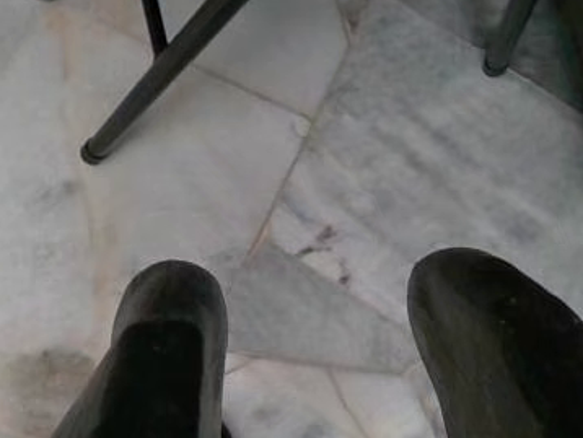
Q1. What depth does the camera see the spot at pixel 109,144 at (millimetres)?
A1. Approx. 643 millimetres.

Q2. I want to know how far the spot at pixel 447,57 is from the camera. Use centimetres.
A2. Approx. 72.2 centimetres.

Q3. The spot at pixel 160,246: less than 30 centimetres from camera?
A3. Nope.

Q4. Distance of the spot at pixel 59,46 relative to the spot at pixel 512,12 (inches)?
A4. Approx. 17.7 inches.

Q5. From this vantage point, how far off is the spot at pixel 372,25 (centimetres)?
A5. Approx. 72.1 centimetres.

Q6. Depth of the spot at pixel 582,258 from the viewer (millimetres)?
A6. Approx. 700 millimetres.

